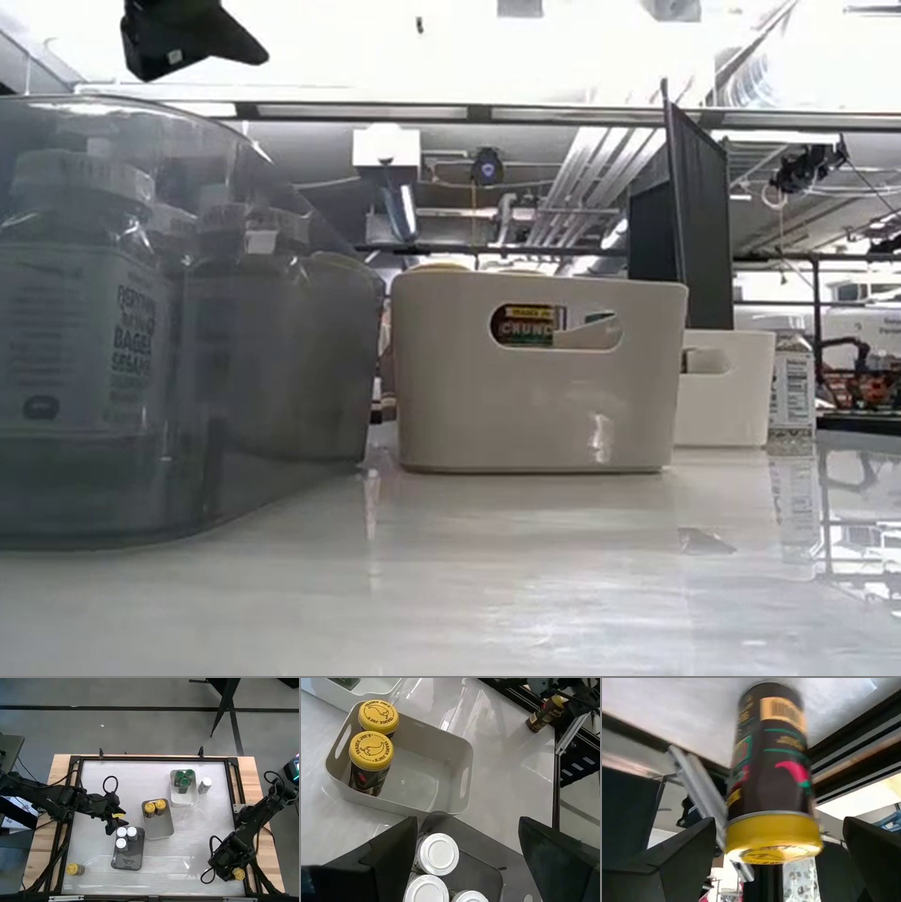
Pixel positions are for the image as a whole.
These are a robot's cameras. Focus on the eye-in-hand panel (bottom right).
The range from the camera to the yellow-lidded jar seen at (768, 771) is four inches.
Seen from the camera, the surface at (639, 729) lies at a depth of seven inches.
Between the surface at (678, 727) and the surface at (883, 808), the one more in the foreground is the surface at (678, 727).
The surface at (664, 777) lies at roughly seventy inches from the camera.
